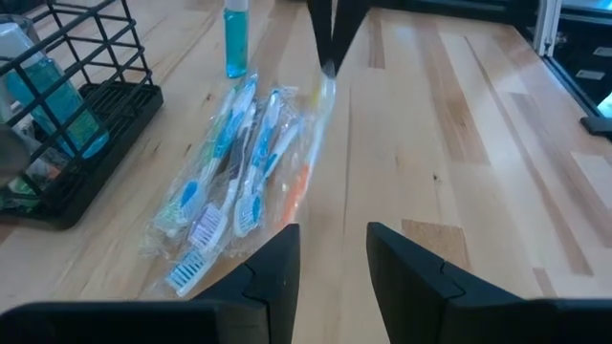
<question>Which direction should the small blue bottle at 241,33 be pushed, toward the camera or away from the camera, so it ends up the same distance from the lens as the toothbrush at 211,225?</question>
<answer>toward the camera</answer>
<question>With y measured downward from the top of the image, whose center has the lower y number, the small blue bottle at 241,33 or the toothbrush at 211,225?</question>
<answer>the small blue bottle</answer>
<question>If a flash went off at the camera, which object would its light reach last, the toothbrush at 211,225 or the small blue bottle at 241,33?</question>
<answer>the small blue bottle</answer>
<question>Which half of the photo, right or left, would you crop off to keep the toothbrush at 211,225?</question>
<answer>right</answer>
